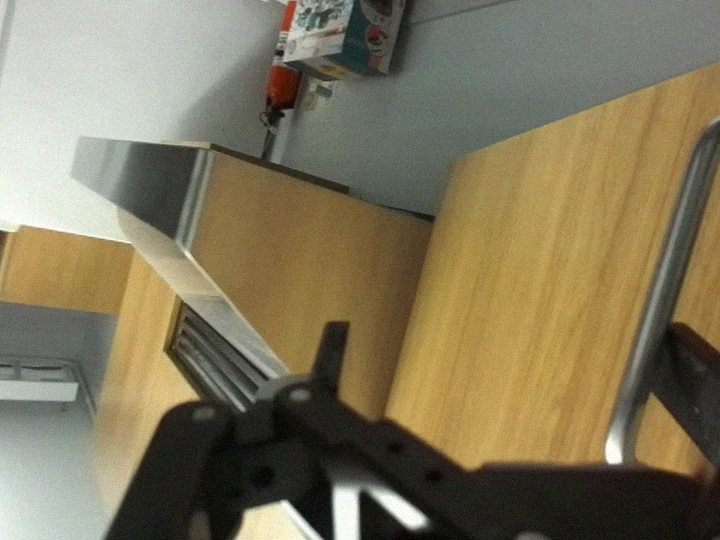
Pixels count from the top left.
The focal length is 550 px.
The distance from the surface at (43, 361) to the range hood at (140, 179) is 123.8 inches.
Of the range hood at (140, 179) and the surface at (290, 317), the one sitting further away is the range hood at (140, 179).
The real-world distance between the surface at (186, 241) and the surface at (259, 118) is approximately 54.6 inches.
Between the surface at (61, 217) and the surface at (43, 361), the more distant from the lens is the surface at (43, 361).
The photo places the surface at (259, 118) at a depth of 67.7 inches.
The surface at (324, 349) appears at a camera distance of 5.3 inches.
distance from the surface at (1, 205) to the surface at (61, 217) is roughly 5.1 inches
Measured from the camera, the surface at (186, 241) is 16.5 inches away.
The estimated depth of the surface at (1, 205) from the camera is 55.5 inches.
